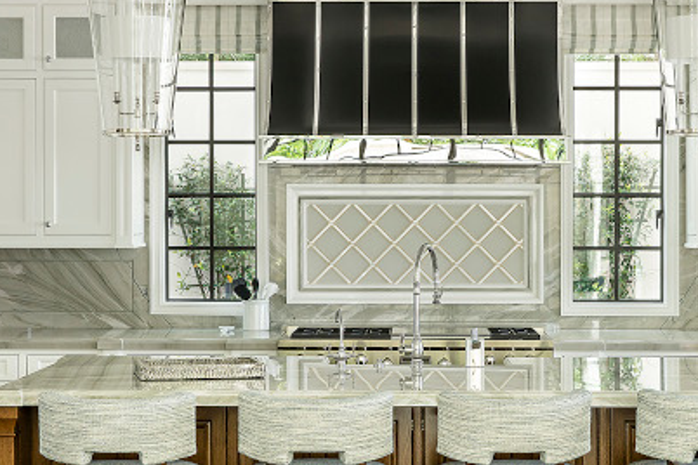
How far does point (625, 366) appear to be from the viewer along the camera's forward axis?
4553mm

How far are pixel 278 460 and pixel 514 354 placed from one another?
8.12 ft

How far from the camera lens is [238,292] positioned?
21.2ft

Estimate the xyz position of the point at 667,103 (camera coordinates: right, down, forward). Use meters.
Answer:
(1.06, -0.43, 3.56)

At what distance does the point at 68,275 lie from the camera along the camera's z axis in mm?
6889

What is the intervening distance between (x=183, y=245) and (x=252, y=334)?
92cm

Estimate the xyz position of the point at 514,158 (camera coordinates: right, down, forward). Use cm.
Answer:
(93, -42, 609)

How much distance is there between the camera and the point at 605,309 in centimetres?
667

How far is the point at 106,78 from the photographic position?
3.61m

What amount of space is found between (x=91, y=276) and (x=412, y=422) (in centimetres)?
325

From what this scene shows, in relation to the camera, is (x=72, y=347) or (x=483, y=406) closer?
(x=483, y=406)

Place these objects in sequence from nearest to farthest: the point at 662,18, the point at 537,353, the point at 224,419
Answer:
the point at 662,18, the point at 224,419, the point at 537,353

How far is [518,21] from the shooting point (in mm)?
6246

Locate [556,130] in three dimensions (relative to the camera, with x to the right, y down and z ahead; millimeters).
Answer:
(1165, -571, 6060)

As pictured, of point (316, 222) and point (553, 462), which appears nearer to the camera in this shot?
point (553, 462)

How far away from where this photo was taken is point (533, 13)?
624cm

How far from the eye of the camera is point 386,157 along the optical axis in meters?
6.13

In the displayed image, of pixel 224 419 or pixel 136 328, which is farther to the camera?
pixel 136 328

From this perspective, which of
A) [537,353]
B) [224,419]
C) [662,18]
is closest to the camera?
[662,18]

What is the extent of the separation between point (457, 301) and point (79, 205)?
2.32 m

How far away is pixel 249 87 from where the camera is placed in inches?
273

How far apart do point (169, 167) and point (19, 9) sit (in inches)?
50.1

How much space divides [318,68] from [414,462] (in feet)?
9.05
